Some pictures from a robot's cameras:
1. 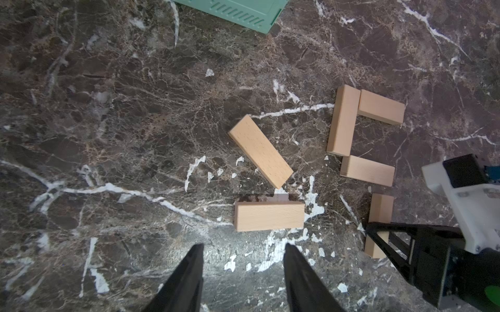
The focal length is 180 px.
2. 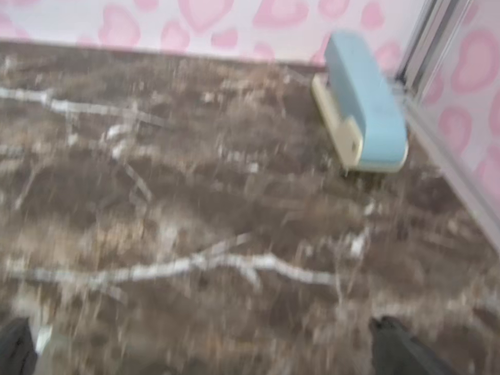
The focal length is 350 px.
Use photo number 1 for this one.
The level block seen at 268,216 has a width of 3.3 centimeters.
